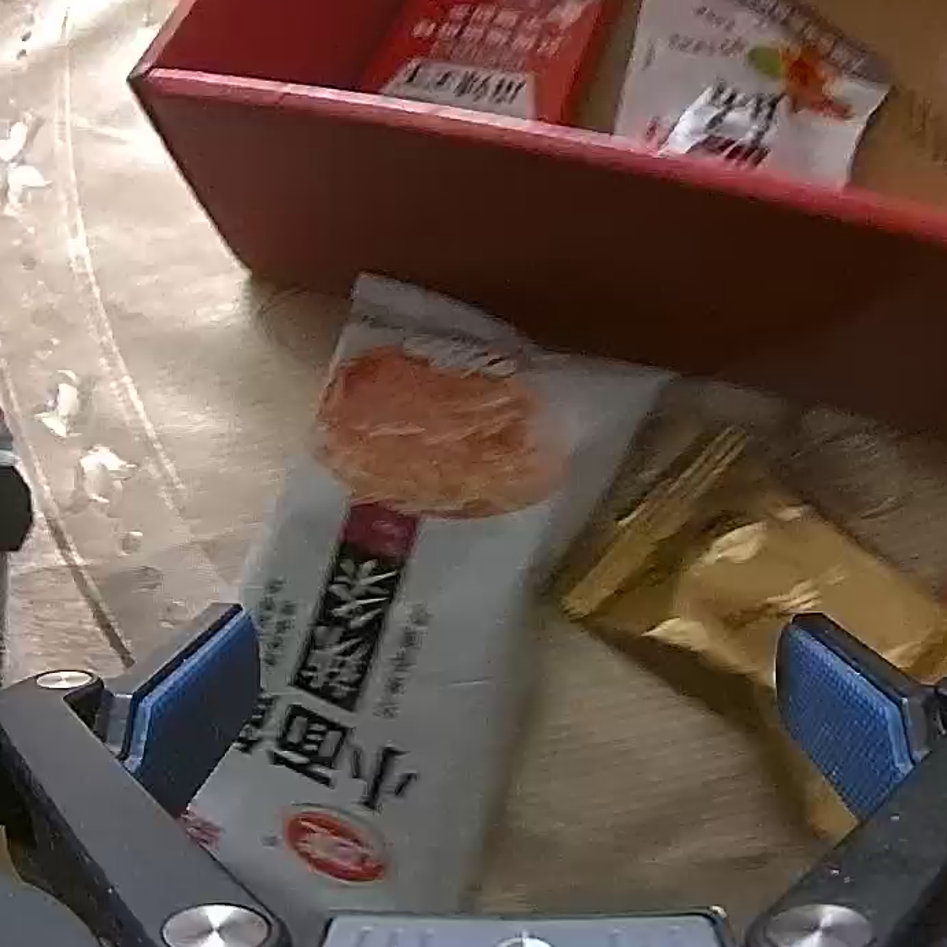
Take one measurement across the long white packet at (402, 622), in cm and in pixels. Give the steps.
Actual span ~ 5.7 cm
Opposite edges: (248, 563), (531, 672)
Span in pixels = sqrt((531 - 248)**2 + (672 - 563)**2) = 303 px
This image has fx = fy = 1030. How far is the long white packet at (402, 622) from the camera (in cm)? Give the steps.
Distance from the camera = focal length * actual span / span in pixels = 1030 * 5.7 / 303 = 19.4 cm
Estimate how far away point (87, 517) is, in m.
0.215
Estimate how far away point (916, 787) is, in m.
0.073
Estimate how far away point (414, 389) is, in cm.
19.2
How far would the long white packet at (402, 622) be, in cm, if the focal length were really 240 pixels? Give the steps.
Distance from the camera = focal length * actual span / span in pixels = 240 * 5.7 / 303 = 4.5 cm
